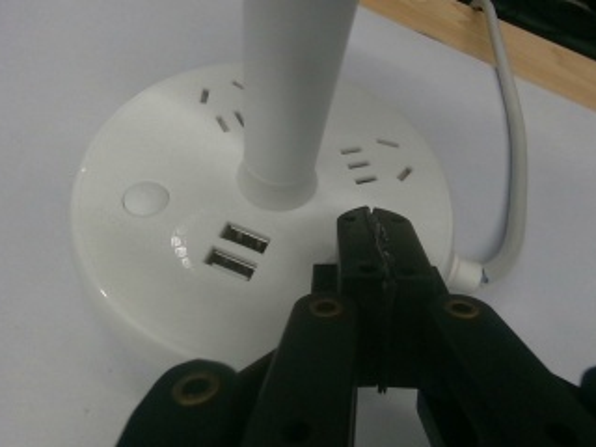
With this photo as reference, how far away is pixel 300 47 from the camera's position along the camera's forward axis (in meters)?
0.078

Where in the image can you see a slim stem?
[295, 92]

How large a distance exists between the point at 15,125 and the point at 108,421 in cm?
11.8

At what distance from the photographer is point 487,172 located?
18.1 cm

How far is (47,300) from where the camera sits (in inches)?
5.10

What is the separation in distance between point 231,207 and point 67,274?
6.0 cm

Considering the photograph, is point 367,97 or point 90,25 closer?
point 367,97

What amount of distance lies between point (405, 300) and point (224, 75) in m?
0.109

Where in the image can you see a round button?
(144, 198)

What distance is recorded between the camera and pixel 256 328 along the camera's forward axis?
10.2 cm

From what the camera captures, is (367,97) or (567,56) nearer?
(367,97)

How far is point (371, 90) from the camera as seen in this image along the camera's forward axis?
0.659 feet

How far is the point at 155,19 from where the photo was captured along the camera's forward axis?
8.17 inches

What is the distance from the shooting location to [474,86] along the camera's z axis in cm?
21.4

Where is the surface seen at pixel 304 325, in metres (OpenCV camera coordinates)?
(0.001, 0.017, 0.068)

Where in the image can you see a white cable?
(514, 159)

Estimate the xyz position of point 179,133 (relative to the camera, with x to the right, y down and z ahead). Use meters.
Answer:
(-0.037, -0.029, 0.131)

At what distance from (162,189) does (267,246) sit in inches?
1.38

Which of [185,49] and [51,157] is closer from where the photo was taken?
[51,157]

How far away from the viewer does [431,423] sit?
2.74 inches
